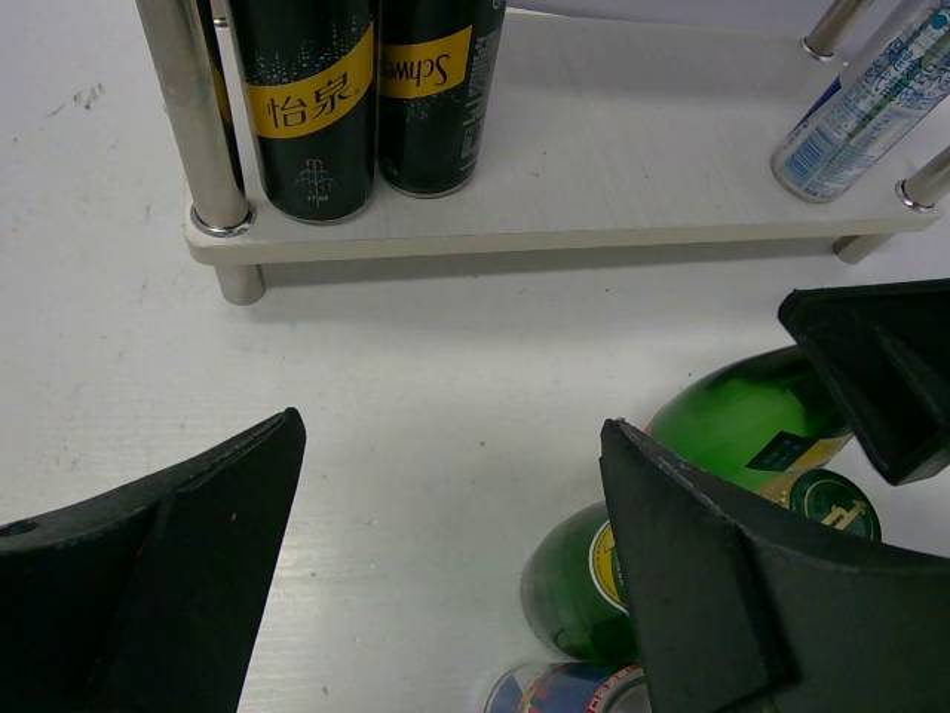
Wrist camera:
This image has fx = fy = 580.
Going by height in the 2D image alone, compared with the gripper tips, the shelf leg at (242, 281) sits higher.
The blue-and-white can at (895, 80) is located 32.7 centimetres from the end effector's fingertips.
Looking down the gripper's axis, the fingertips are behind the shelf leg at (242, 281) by 15.5 centimetres.
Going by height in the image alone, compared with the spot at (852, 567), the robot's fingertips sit higher.
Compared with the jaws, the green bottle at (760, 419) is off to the right.
